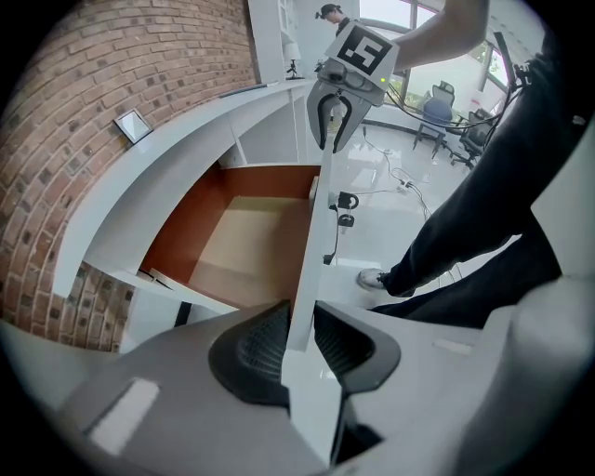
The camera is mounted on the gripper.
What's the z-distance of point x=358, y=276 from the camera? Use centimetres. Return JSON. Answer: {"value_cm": 70.9}
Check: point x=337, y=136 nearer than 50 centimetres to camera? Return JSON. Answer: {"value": true}
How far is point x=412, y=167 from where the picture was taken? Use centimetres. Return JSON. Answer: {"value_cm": 122.2}
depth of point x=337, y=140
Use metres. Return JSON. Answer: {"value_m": 0.216}
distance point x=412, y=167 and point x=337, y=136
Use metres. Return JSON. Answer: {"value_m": 1.655}
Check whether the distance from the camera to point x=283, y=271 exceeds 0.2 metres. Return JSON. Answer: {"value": true}
